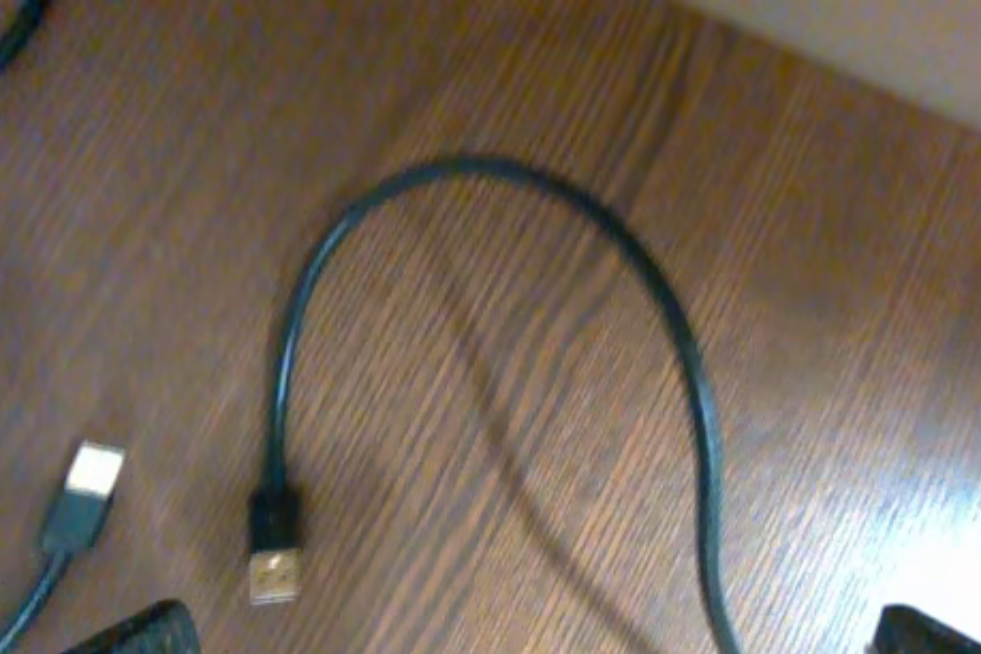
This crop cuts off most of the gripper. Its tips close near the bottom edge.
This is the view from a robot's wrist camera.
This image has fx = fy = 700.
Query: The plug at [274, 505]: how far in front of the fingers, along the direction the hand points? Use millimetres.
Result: 105 millimeters
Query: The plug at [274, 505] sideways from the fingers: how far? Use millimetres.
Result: 81 millimeters to the left
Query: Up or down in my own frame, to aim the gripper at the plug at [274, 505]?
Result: down
